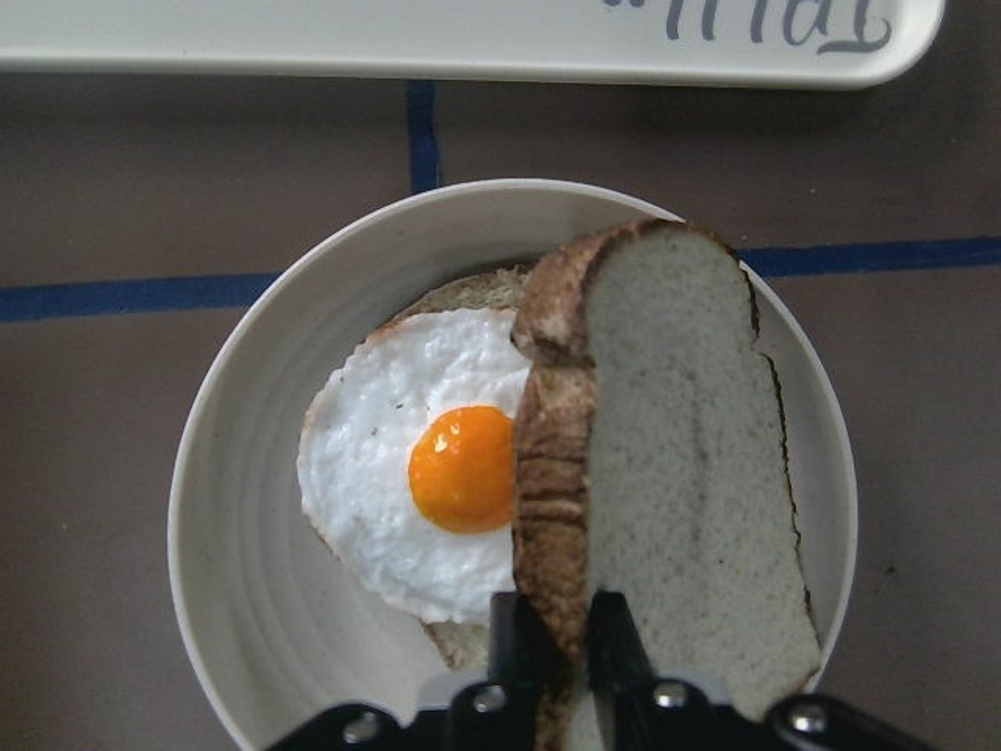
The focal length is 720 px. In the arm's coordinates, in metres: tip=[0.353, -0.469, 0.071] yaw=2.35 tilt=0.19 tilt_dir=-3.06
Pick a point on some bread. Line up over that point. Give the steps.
Bread: at (654, 496)
Where the gripper would land: (558, 642)
Gap right in the image: about 0.019 m
Gap up in the image: about 0.033 m
Image right, in the arm's axes = (cos(yaw), sin(yaw)) = (cos(2.35), sin(2.35)) = (-0.703, 0.711)
Image up, in the arm's axes = (-sin(yaw), cos(yaw)) = (-0.711, -0.703)
Move = gap right * image right + gap up * image up = 0.019 * (-0.703, 0.711) + 0.033 * (-0.711, -0.703) = (-0.037, -0.010) m
New position = tip + move = (0.353, -0.469) + (-0.037, -0.010) = (0.316, -0.479) m
Length of the move = sqrt((-0.037)^2 + (-0.010)^2) = 0.038 m
Lined up before moving (within 0.02 m)? 0.038 >= 0.02, so no
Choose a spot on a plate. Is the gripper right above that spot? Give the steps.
Plate: at (287, 640)
Where the gripper would land: (558, 642)
Gap right in the image: about -0.069 m
Gap up in the image: about -0.014 m
Image right, in the arm's axes = (cos(yaw), sin(yaw)) = (cos(2.35), sin(2.35)) = (-0.703, 0.711)
Image up, in the arm's axes = (-sin(yaw), cos(yaw)) = (-0.711, -0.703)
Move = gap right * image right + gap up * image up = -0.069 * (-0.703, 0.711) + (-0.014) * (-0.711, -0.703) = (0.058, -0.039) m
New position = tip + move = (0.353, -0.469) + (0.058, -0.039) = (0.411, -0.508) m
Length of the move = sqrt(0.058^2 + (-0.039)^2) = 0.070 m
Lined up (within 0.02 m)? 0.070 >= 0.02, so no
